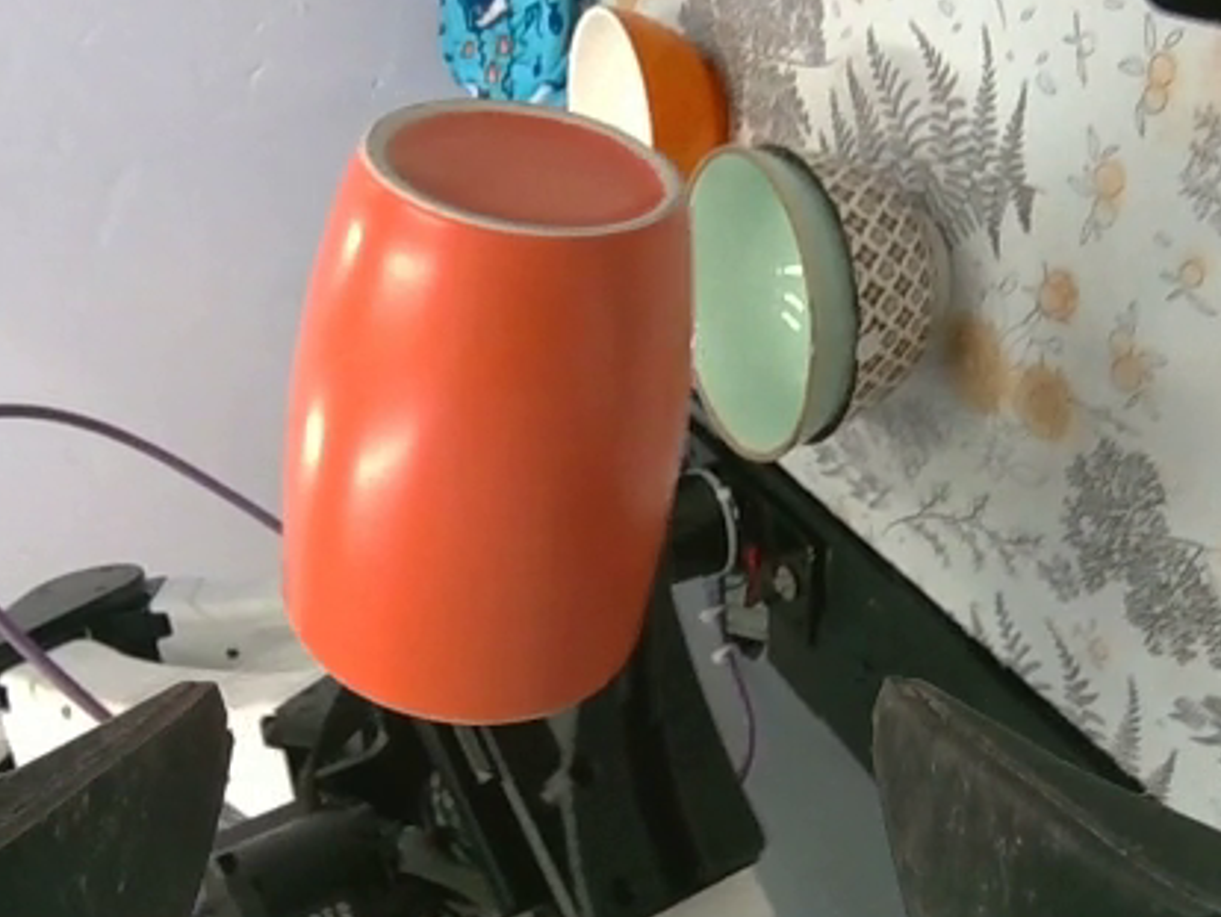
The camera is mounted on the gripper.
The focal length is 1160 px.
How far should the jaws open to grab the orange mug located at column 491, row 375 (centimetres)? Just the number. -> 7.3
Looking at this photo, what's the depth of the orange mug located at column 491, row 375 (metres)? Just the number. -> 0.190
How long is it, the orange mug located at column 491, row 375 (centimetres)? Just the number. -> 11.9
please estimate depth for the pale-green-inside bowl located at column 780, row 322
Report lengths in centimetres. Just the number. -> 47.7
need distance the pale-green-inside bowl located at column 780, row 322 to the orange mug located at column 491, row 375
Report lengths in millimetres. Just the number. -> 311
